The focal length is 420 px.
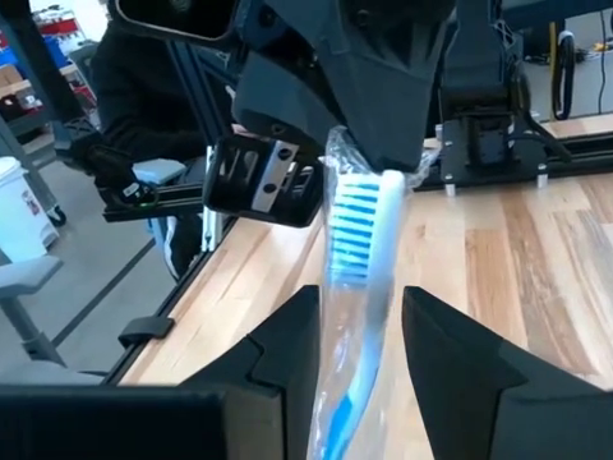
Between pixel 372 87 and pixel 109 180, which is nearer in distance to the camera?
pixel 372 87

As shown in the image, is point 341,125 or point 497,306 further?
point 497,306

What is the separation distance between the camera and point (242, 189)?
7.54 inches

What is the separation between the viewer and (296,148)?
0.602ft

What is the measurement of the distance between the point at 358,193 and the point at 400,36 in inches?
2.28

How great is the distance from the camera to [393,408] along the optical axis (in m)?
0.299

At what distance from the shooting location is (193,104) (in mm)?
558

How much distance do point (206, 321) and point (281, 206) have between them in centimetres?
27.9

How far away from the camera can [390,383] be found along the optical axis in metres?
0.318

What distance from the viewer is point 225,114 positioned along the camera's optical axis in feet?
1.839

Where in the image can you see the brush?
(383, 243)

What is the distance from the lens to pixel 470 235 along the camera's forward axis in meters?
0.445

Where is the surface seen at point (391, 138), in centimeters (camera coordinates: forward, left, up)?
(9.9, -2.0, 2.2)

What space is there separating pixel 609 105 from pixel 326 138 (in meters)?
3.134

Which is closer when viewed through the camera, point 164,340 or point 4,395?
point 4,395

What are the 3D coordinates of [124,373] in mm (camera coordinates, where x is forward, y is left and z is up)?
(411, 178, -141)

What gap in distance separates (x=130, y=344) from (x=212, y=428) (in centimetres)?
46.2

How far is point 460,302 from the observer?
368 mm
